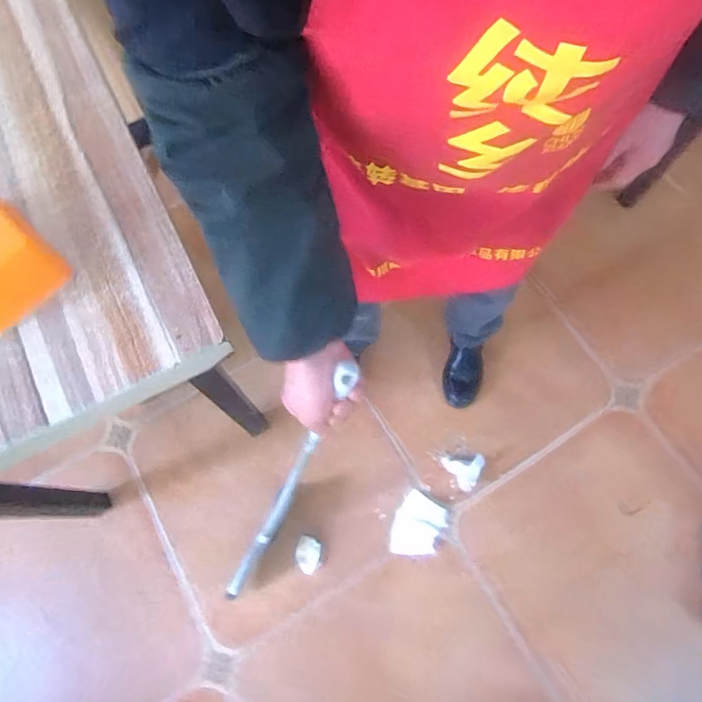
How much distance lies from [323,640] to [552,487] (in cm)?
70.0

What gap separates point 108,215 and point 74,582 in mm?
979

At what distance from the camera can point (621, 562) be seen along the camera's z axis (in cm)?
112.8

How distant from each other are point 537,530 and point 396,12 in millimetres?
1236

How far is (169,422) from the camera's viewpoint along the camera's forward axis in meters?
1.21

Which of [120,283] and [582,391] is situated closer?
[120,283]

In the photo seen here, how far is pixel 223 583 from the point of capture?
1.08 m

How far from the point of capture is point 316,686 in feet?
3.42

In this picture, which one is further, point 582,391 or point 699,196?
point 699,196

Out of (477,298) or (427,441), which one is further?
(427,441)

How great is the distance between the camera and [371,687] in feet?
3.39

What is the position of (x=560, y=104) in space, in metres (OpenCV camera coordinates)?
(0.116, -0.137, 0.256)

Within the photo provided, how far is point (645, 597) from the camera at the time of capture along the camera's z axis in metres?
1.09

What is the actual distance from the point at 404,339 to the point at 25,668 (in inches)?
47.63

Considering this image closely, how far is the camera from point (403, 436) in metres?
1.22

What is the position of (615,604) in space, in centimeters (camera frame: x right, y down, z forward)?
(62.9, 60.2, 109.6)

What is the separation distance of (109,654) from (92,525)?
0.960ft

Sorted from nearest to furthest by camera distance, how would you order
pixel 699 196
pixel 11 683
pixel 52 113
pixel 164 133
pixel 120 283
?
pixel 164 133
pixel 120 283
pixel 52 113
pixel 11 683
pixel 699 196

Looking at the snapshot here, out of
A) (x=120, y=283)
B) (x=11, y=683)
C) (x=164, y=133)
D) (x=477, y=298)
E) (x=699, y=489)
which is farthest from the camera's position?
(x=699, y=489)

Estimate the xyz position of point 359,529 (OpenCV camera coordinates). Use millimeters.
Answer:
(21, 439, 1138)

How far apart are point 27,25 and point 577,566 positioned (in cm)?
152.9

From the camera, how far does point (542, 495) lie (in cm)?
123.0

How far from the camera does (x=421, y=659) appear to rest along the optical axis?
104.5cm
